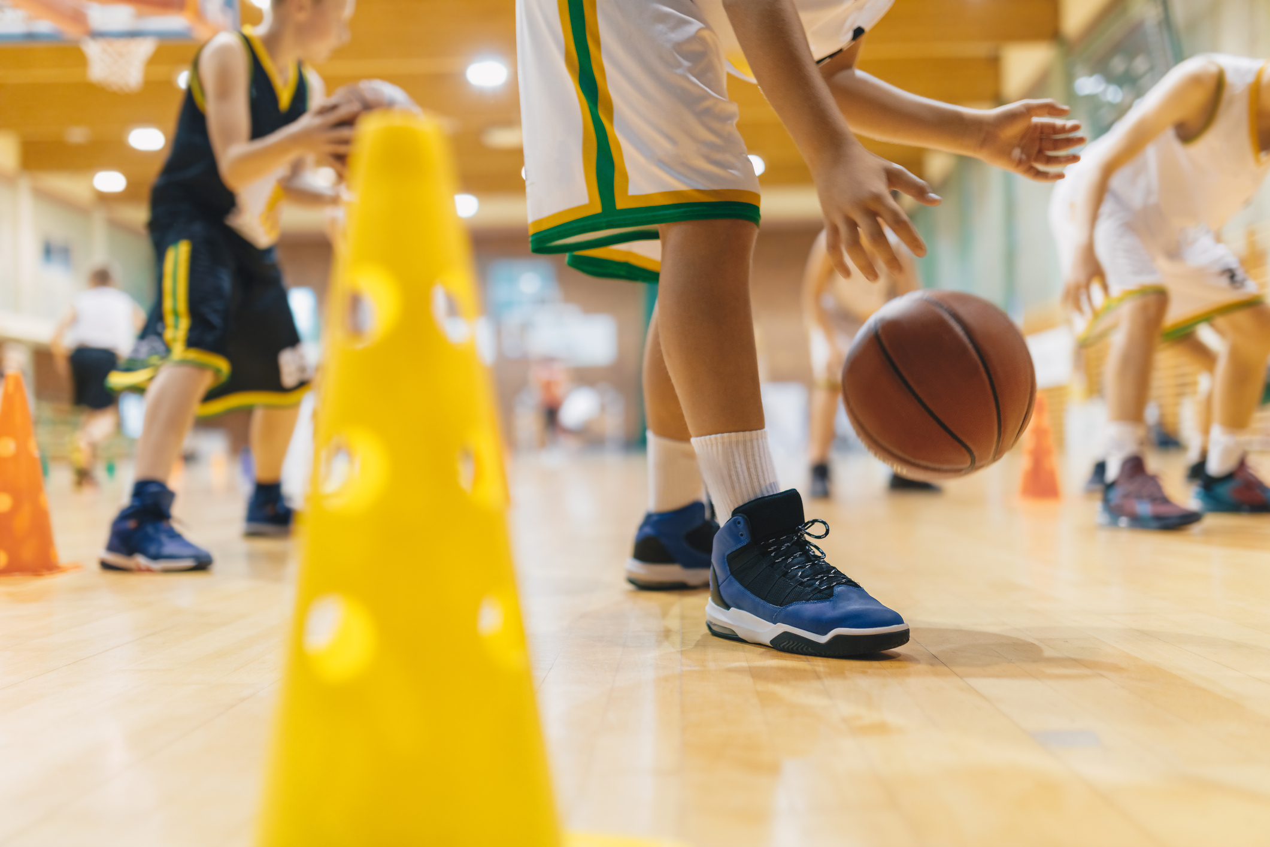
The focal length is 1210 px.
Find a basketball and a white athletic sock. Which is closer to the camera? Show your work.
Basketball: pixel (939, 385), depth: about 161.5 cm
White athletic sock: pixel (737, 469), depth: about 143.8 cm
Comparison: 143.8 < 161.5
Closer: white athletic sock
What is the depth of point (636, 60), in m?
1.46
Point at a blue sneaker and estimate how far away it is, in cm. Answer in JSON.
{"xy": [790, 588], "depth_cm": 139.6}
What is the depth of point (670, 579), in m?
1.74
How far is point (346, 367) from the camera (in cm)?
100.0
